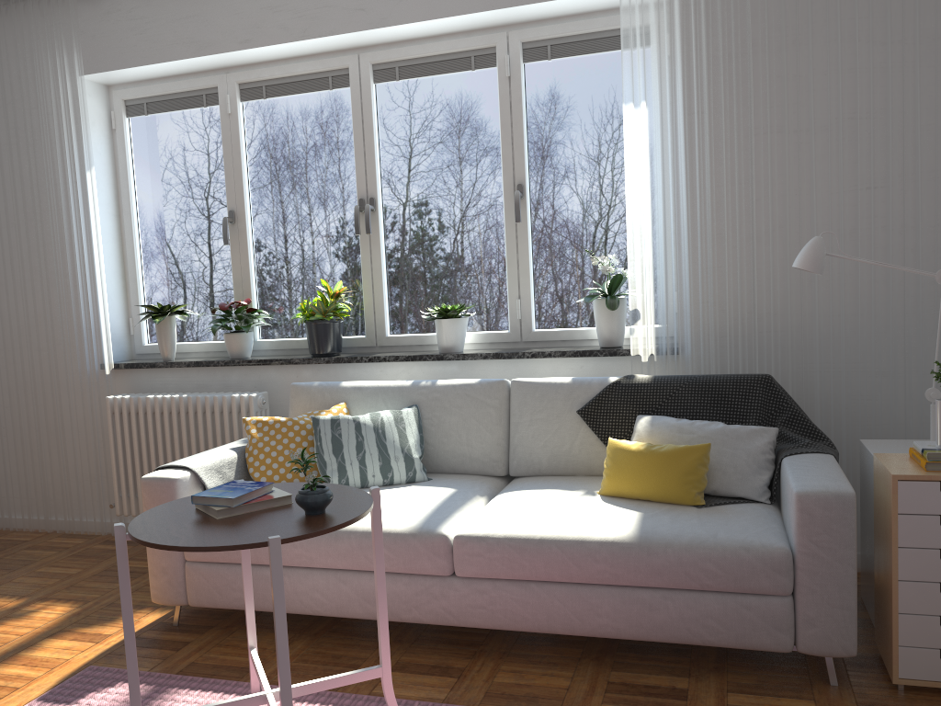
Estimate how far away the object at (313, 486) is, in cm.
206.8
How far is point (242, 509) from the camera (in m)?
2.173
